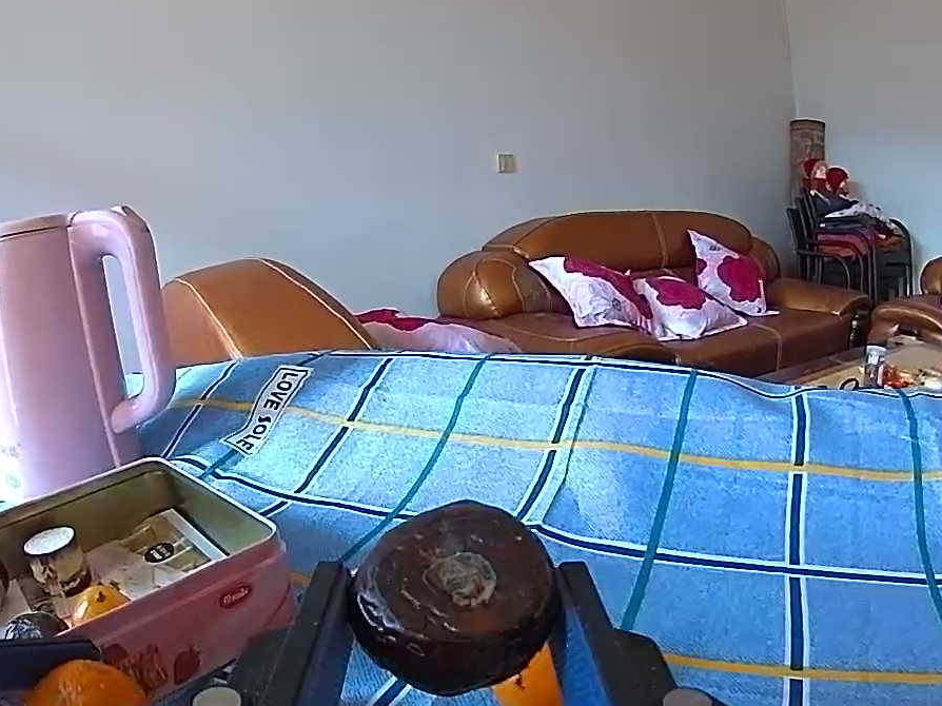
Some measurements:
What gripper opening do I need for the dark brown round fruit near [457, 601]? Give it in centimeters. Roughly is fine.
Answer: roughly 4 cm
What is the distance between the camera and the dark brown round fruit near [457, 601]? Give it in centimeters. Roughly is fine.
Answer: roughly 10 cm
